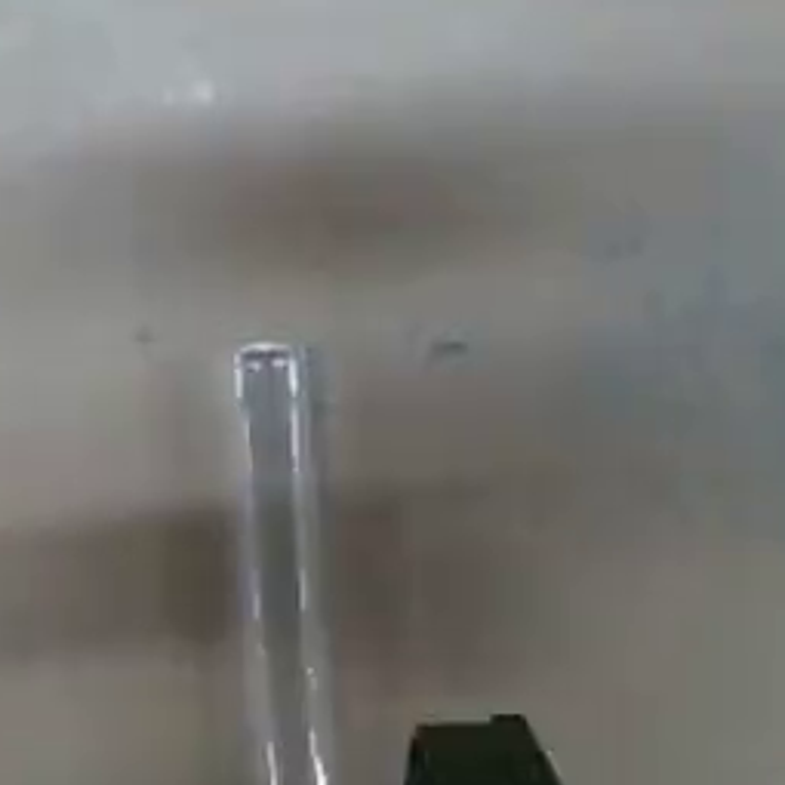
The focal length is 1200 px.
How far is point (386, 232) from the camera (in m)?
0.237
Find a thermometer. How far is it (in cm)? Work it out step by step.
Pixel: (287, 697)
Endpoints: (252, 721), (335, 716)
Size in pixels = sqrt((335 - 252)**2 + (721 - 716)**2) = 83 px
Actual size ~ 1.8 cm
Distance = focal length * actual size / size in pixels = 1200 * 1.8 / 83 = 26.0 cm
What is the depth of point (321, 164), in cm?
23.4
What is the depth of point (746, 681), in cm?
25.3
